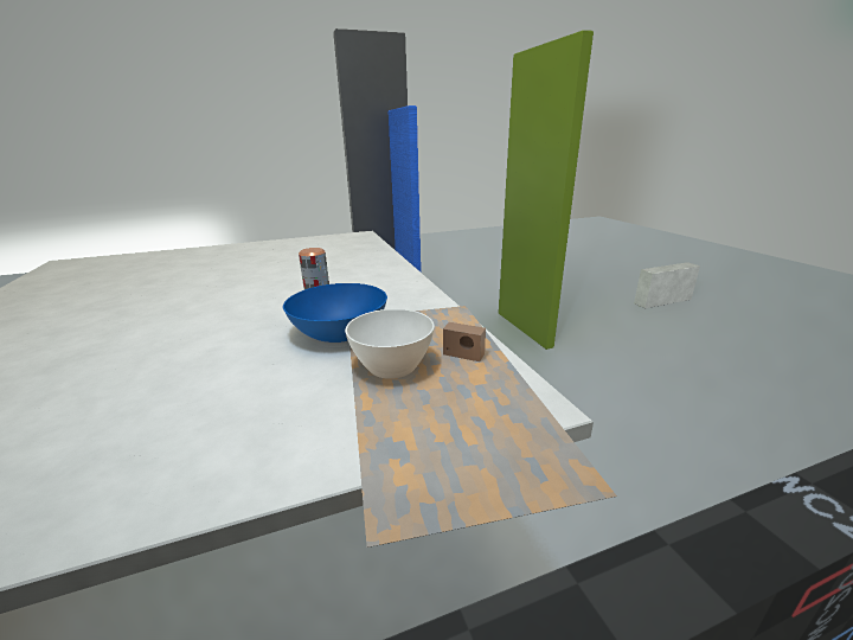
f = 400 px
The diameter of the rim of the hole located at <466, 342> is 2.5 cm.
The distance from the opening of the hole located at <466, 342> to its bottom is 1.6 cm.
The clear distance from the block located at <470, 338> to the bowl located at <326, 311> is 12.2 cm.
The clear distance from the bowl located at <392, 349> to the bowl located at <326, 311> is 0.7 cm.
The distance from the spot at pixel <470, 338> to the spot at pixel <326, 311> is 31.7 cm.
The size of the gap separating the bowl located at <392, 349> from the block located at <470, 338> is 2.5 cm.
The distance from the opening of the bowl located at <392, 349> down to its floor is 6.7 cm.
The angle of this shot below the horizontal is 24°.
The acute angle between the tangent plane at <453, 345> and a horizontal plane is 90°.
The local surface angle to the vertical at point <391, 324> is 19°.
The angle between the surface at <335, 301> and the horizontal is 56°.
